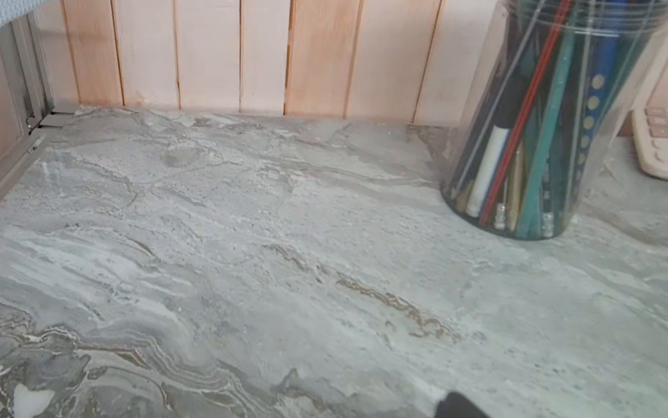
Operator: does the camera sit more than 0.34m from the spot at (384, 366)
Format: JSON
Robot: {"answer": false}
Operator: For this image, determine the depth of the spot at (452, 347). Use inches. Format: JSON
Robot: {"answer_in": 10.7}
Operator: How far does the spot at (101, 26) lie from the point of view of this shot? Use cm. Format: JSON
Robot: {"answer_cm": 41.6}
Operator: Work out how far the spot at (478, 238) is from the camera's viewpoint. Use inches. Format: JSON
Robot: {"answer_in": 13.5}
